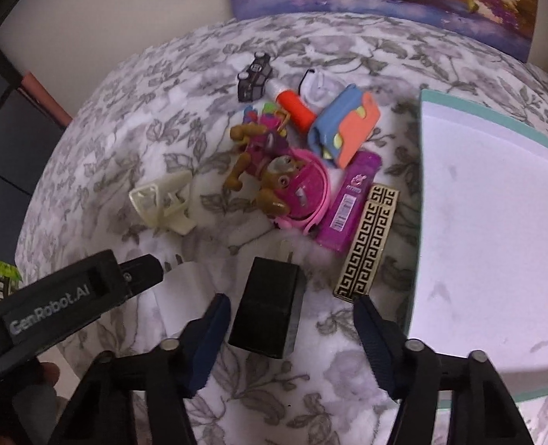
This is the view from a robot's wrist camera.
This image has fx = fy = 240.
- How far is the black plug adapter at x=271, y=308 from the orange-capped marker at x=294, y=110?
Options: 12.0 inches | 2.9 inches | 24.3 inches | 5.9 inches
- 5.9 inches
- Where along the depth axis is the black plug adapter at x=271, y=308, counting from the camera?
Options: 9.4 inches | 4.5 inches
- 4.5 inches
- the depth at the orange-capped marker at x=294, y=110?
Options: 3.4 inches | 7.0 inches | 0.8 inches | 1.7 inches
- 7.0 inches
- does point x=259, y=98 sit closer to the lens than the purple lighter at x=349, y=203 does
Options: No | Yes
- No
- How far is the purple lighter at x=349, y=203 located from the black toy car at x=254, y=76?
Options: 3.2 inches | 13.2 inches | 1.6 inches | 6.5 inches
- 6.5 inches
